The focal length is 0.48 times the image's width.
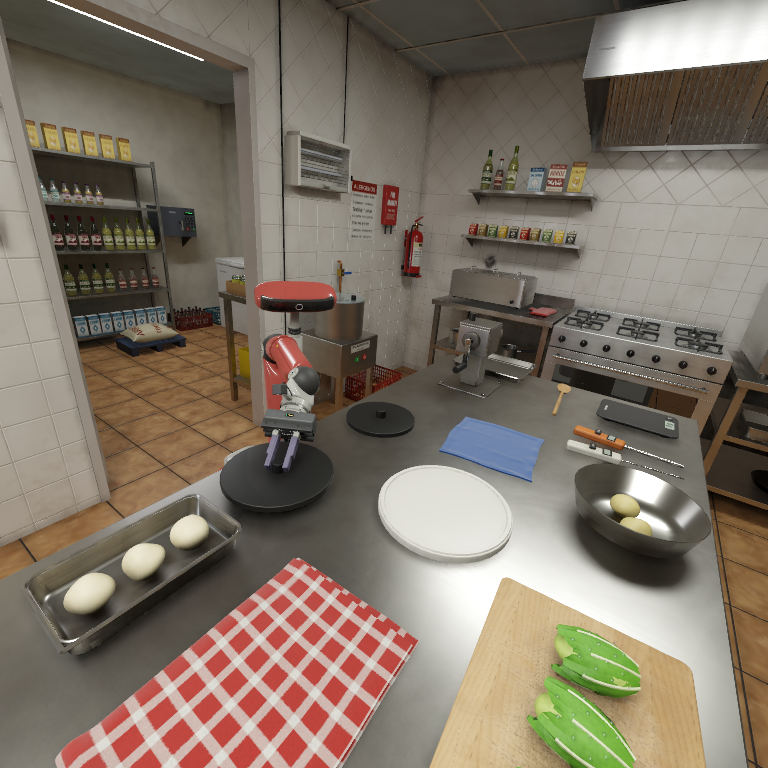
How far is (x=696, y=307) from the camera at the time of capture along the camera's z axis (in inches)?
102.70

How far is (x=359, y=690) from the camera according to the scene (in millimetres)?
466

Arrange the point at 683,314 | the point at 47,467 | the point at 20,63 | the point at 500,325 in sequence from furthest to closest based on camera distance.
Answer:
the point at 20,63
the point at 683,314
the point at 47,467
the point at 500,325

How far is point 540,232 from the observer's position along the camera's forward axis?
9.475ft

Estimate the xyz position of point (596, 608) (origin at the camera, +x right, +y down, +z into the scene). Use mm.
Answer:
(329, 347, 602)

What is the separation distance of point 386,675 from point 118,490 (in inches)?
82.02

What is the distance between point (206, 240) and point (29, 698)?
5.308 metres

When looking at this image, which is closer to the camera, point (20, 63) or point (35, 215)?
point (35, 215)

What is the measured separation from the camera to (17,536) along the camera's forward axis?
1691 millimetres

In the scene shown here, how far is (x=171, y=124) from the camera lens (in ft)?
13.896

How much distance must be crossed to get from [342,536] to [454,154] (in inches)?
133.90

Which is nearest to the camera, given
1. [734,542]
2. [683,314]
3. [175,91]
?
[734,542]

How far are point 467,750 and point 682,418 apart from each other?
4.236 ft

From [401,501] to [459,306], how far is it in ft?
7.587

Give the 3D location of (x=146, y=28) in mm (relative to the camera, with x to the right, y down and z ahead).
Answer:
(-959, -1436, 1572)

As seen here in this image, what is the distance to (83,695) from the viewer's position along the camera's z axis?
0.444 meters

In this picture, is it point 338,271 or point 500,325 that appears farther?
point 338,271

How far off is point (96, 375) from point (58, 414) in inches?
75.59

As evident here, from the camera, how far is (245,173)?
6.992 feet

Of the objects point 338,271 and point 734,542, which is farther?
point 338,271

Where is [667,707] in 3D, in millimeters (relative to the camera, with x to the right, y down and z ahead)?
(336, 384, 461)

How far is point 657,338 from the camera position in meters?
2.285

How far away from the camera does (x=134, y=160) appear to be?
4.051 metres
